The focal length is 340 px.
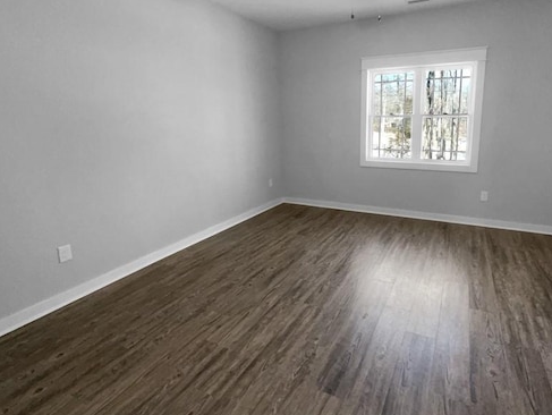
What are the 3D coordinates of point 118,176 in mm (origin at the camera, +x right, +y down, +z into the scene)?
(-1425, -284, 3108)

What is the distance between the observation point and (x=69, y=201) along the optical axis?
8.97ft

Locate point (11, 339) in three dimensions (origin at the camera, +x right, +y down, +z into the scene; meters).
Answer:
(-1.77, 0.89, 2.33)

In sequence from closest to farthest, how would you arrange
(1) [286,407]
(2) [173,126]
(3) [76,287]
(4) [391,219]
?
(1) [286,407] → (3) [76,287] → (2) [173,126] → (4) [391,219]

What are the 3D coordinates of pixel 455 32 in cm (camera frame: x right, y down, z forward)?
(222, -216, 409)

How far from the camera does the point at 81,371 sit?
201 cm

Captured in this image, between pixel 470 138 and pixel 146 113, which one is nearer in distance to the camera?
pixel 146 113

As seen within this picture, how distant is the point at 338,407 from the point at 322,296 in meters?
1.09

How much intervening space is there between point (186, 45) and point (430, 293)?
3.42 meters

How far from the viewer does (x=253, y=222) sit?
4.75 meters

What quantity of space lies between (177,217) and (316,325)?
2126 millimetres

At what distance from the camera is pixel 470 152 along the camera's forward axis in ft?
14.0

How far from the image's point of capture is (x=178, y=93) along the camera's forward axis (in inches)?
143

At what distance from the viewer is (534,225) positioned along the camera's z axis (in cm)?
405

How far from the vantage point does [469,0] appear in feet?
12.7

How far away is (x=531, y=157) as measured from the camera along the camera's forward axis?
3946mm

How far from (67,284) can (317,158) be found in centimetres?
379

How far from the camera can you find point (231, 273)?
10.5ft

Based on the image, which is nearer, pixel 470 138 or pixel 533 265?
pixel 533 265

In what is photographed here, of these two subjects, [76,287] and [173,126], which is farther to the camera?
[173,126]

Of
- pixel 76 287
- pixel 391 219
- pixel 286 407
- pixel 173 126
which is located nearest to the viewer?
pixel 286 407

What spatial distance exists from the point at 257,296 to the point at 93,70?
2287 mm

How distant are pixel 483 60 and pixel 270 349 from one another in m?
4.12
